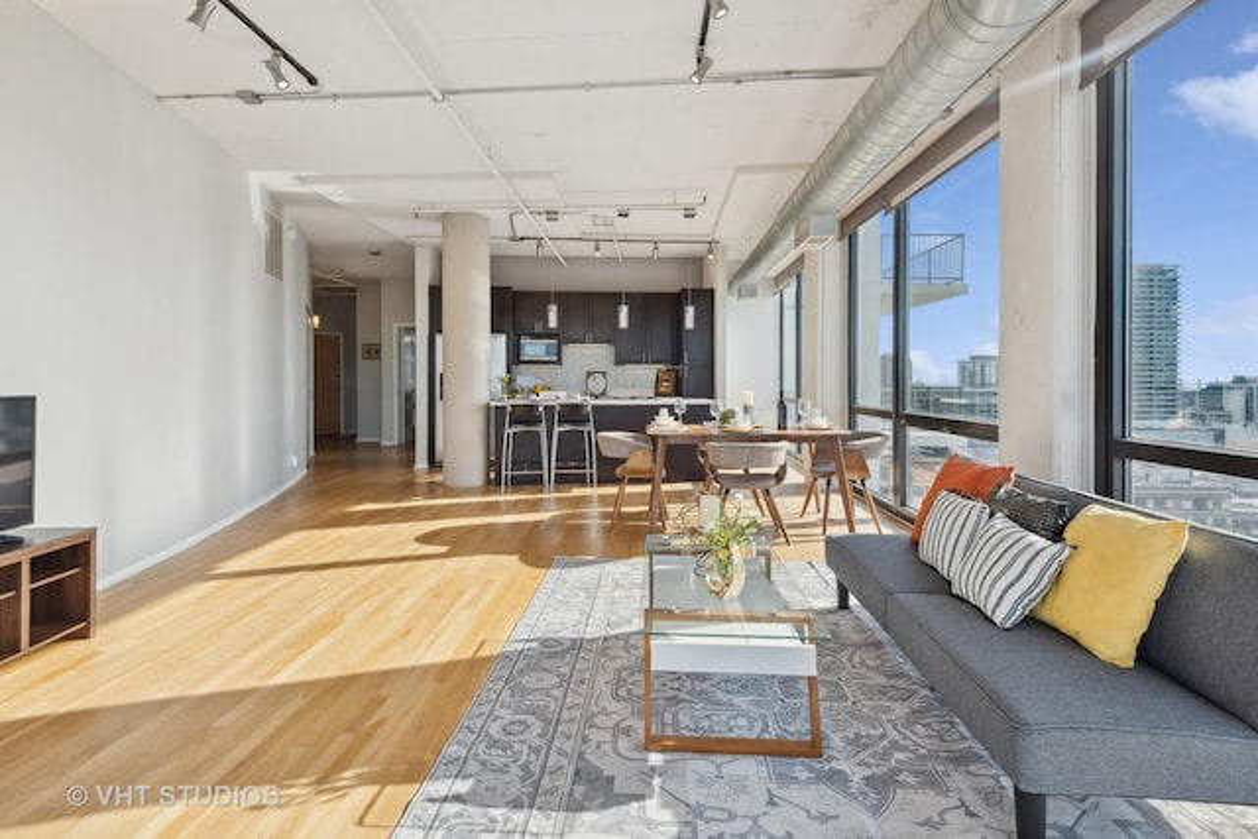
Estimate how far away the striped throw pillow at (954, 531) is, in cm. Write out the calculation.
Opposite edges: (980, 501), (938, 574)
True size ≈ 34.6 cm
Size in pixels = sqrt((980 - 938)^2 + (574 - 501)^2) = 84 px
Focal length ≈ 710 px
Depth = focal length * true size / size in pixels = 710 * 34.6 / 84 = 292.5 cm
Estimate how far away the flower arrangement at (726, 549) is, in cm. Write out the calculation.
Opposite edges: (737, 499), (724, 600)
True size ≈ 39.5 cm
Size in pixels = sqrt((737 - 724)^2 + (600 - 499)^2) = 102 px
Depth = focal length * true size / size in pixels = 710 * 39.5 / 102 = 275.0 cm
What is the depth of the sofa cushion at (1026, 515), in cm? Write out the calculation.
Opposite edges: (994, 496), (1066, 524)
True size ≈ 29.1 cm
Size in pixels = sqrt((1066 - 994)^2 + (524 - 496)^2) = 77 px
Depth = focal length * true size / size in pixels = 710 * 29.1 / 77 = 268.3 cm
